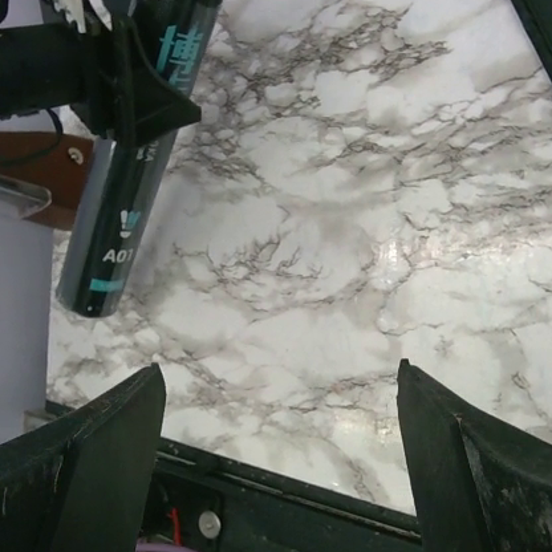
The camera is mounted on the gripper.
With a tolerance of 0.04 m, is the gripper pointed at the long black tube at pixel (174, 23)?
No.
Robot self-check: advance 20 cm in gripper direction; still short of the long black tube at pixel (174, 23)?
Yes.
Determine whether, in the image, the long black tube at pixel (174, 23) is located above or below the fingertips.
Above.
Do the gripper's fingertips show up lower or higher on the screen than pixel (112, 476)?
Higher.
